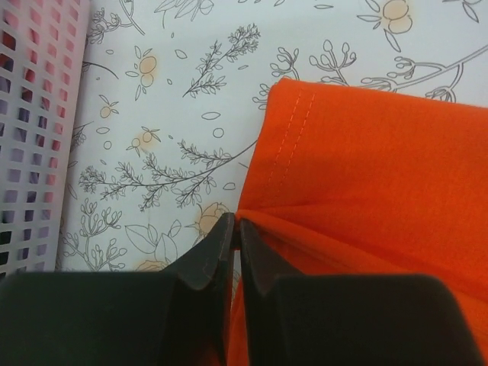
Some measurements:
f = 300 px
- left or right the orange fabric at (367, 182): Right.
